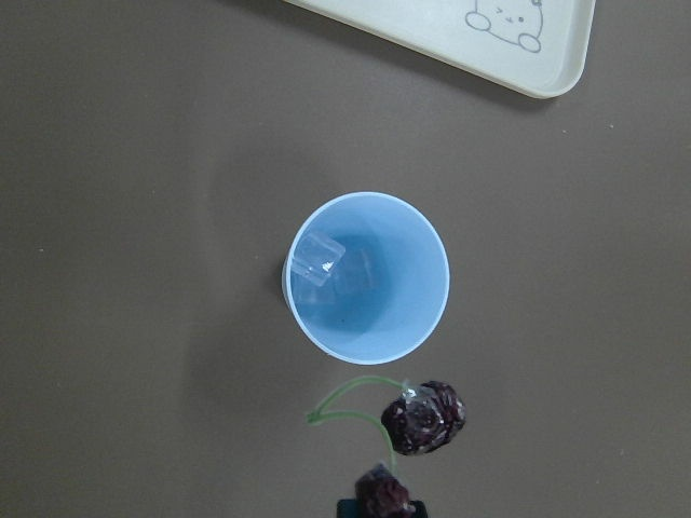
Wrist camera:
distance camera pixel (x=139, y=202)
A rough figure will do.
11 inches

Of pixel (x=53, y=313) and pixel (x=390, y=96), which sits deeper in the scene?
pixel (x=390, y=96)

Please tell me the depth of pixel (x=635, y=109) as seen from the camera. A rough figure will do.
15 inches

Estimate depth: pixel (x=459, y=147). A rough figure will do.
13 inches

